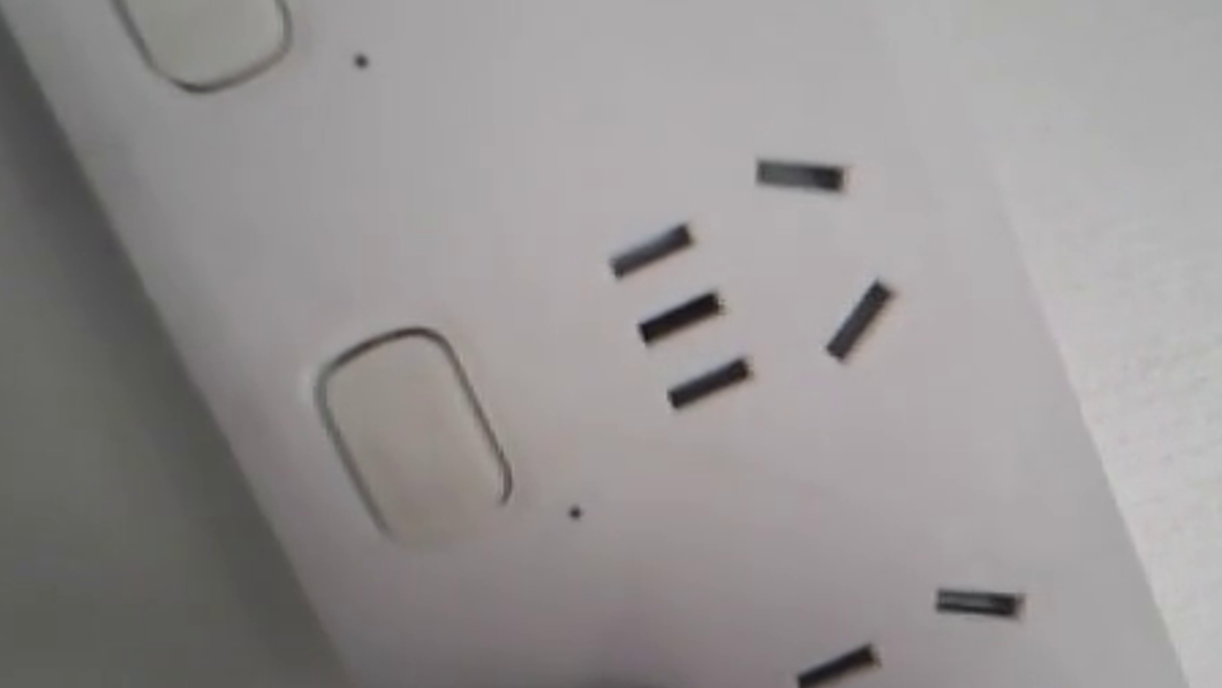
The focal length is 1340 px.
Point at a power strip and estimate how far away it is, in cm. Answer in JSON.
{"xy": [613, 341], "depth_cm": 11.4}
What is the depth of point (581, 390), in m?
0.115
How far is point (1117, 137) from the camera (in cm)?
12.6
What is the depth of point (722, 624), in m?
0.120
